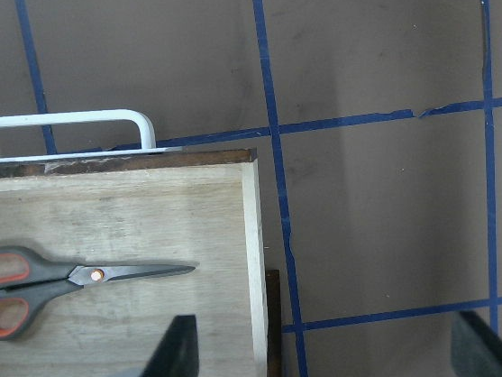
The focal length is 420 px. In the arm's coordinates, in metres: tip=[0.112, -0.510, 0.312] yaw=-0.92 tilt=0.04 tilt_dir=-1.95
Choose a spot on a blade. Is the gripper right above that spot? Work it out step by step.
Blade: pixel (85, 275)
Going straight down, the gripper lands at: (296, 184)
Gap right in the picture ≈ -0.181 m
Gap up in the picture ≈ -0.051 m
Picture right, in the arm's axes = (cos(yaw), sin(yaw)) = (cos(-0.92), sin(-0.92)) = (0.606, -0.796)
Picture up, in the arm's axes = (-sin(yaw), cos(yaw)) = (0.796, 0.606)
Move = gap right * picture right + gap up * picture up = -0.181 * (0.606, -0.796) + (-0.051) * (0.796, 0.606) = (-0.150, 0.113) m
Target = tip + move = (0.112, -0.510) + (-0.150, 0.113) = (-0.038, -0.397) m
Distance to move = sqrt((-0.150)^2 + 0.113^2) = 0.188 m
Lined up (within 0.02 m)? 0.188 >= 0.02, so no
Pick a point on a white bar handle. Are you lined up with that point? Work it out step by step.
White bar handle: pixel (142, 122)
Going straight down, the gripper lands at: (296, 184)
Gap right in the picture ≈ -0.116 m
Gap up in the picture ≈ 0.075 m
Picture right, in the arm's axes = (cos(yaw), sin(yaw)) = (cos(-0.92), sin(-0.92)) = (0.606, -0.796)
Picture up, in the arm's axes = (-sin(yaw), cos(yaw)) = (0.796, 0.606)
Move = gap right * picture right + gap up * picture up = -0.116 * (0.606, -0.796) + 0.075 * (0.796, 0.606) = (-0.011, 0.138) m
Target = tip + move = (0.112, -0.510) + (-0.011, 0.138) = (0.101, -0.372) m
Distance to move = sqrt((-0.011)^2 + 0.138^2) = 0.138 m
Lined up (within 0.02 m)? 0.138 >= 0.02, so no
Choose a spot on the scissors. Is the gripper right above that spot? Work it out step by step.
Scissors: pixel (32, 280)
Going straight down, the gripper lands at: (296, 184)
Gap right in the picture ≈ -0.222 m
Gap up in the picture ≈ -0.052 m
Picture right, in the arm's axes = (cos(yaw), sin(yaw)) = (cos(-0.92), sin(-0.92)) = (0.606, -0.796)
Picture up, in the arm's axes = (-sin(yaw), cos(yaw)) = (0.796, 0.606)
Move = gap right * picture right + gap up * picture up = -0.222 * (0.606, -0.796) + (-0.052) * (0.796, 0.606) = (-0.176, 0.145) m
Target = tip + move = (0.112, -0.510) + (-0.176, 0.145) = (-0.064, -0.365) m
Distance to move = sqrt((-0.176)^2 + 0.145^2) = 0.228 m
Lined up (within 0.02 m)? 0.228 >= 0.02, so no
